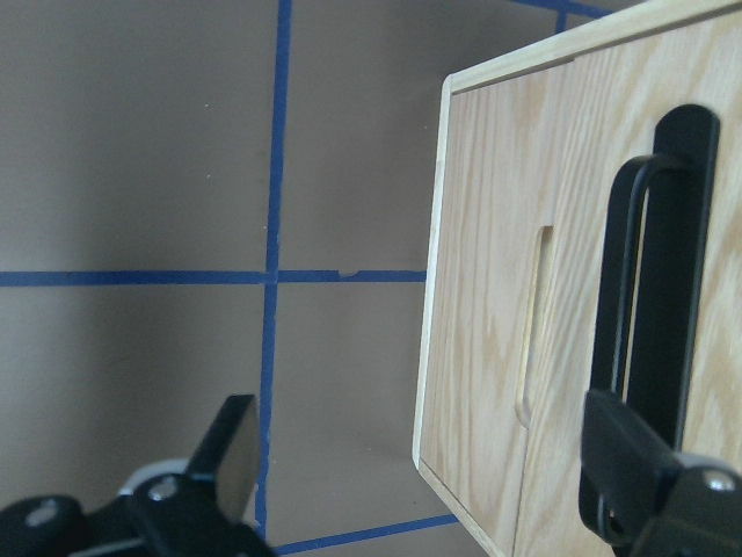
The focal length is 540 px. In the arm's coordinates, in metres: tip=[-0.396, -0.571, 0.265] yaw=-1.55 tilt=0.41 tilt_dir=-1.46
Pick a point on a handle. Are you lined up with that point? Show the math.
Handle: pixel (654, 315)
Where the gripper would land: (257, 271)
Gap right in the image ≈ 0.125 m
Gap up in the image ≈ 0.008 m (measured parallel to the ground, though from here the point appears below the landing spot)
Image right, in the arm's axes = (cos(yaw), sin(yaw)) = (cos(-1.55), sin(-1.55)) = (0.021, -1.000)
Image up, in the arm's axes = (-sin(yaw), cos(yaw)) = (1.000, 0.021)
Move = gap right · image right + gap up · image up = 0.125 · (0.021, -1.000) + 0.008 · (1.000, 0.021) = (0.011, -0.125) m
New position = tip + move = (-0.396, -0.571) + (0.011, -0.125) = (-0.385, -0.696) m
Distance to move = √(0.011² + (-0.125)²) = 0.125 m
Lined up (within 0.02 m)? 0.125 ≥ 0.02, so no
